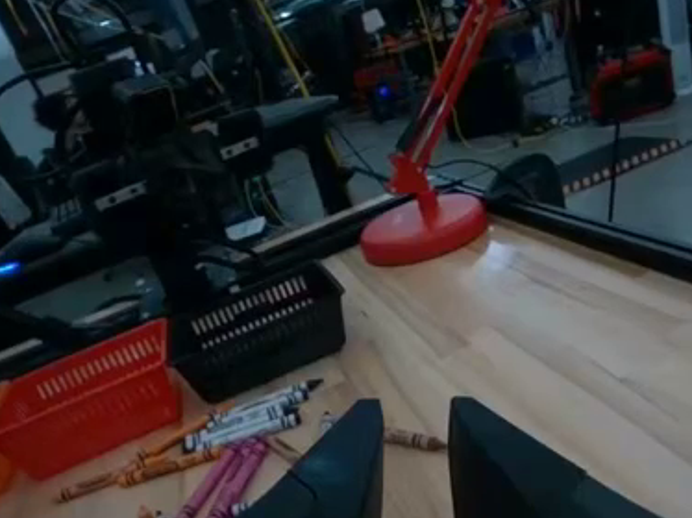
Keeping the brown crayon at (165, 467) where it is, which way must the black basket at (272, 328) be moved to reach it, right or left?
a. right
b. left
b. left
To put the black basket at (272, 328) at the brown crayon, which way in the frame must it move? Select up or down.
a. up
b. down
b. down
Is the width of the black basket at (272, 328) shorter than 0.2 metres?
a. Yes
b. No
a. Yes
